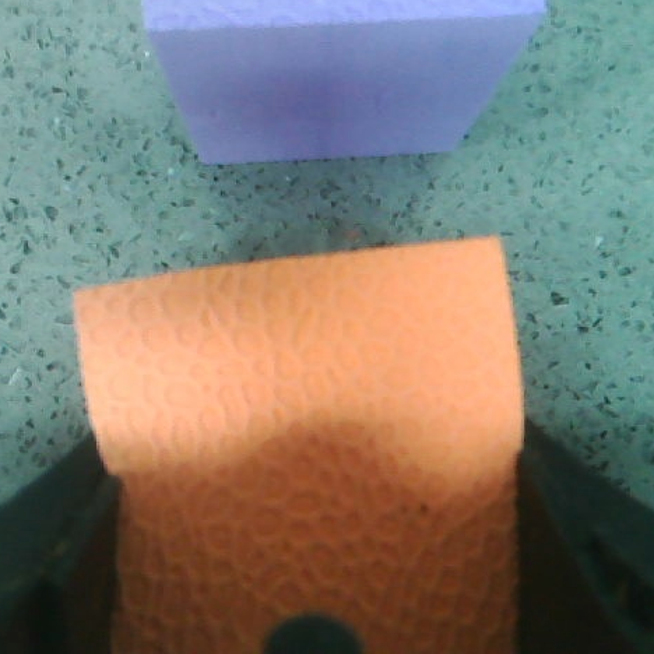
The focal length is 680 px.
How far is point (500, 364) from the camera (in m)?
0.095
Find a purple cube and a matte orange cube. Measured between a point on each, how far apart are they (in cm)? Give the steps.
Purple cube: pixel (282, 70), depth ≈ 11.4 cm
Matte orange cube: pixel (306, 419), depth ≈ 9.2 cm
Difference in the image plane ≈ 5.4 cm
Depth difference = 11.4 − 9.2 = 2.2 cm
Straight-line distance = √(difference in the image plane² + depth difference²) = √(5.4² + 2.2²) = 5.8 cm
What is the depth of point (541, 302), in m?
0.155
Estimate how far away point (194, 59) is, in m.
0.109
